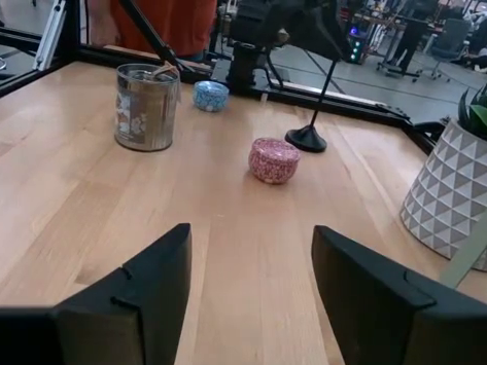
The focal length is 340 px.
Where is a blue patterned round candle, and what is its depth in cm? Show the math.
Location: (210, 92)
Edges: (194, 96), (228, 96)
Span in pixels = 228 - 194 = 34 px
True span ≈ 5.9 cm
Distance = focal length * true span / span in pixels = 340 * 5.9 / 34 = 59.0 cm
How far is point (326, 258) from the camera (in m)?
0.094
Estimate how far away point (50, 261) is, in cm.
25.9
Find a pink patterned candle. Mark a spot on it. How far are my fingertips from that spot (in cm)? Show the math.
Where the fingertips would meet: at (256, 239), depth ≈ 10.9 cm
Pink patterned candle: at (274, 157), depth ≈ 40.2 cm
Ahead = object depth - fingertip depth = 40.2 - 10.9 = 29.3 cm
Right of the fingertips ≈ 5.0 cm
Down from the fingertips ≈ -4.8 cm
Total distance = sqrt(ahead^2 + right^2 + down^2) = sqrt(29.3^2 + 5.0^2 + (-4.8)^2) = 30.1 cm
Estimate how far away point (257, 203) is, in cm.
38.1
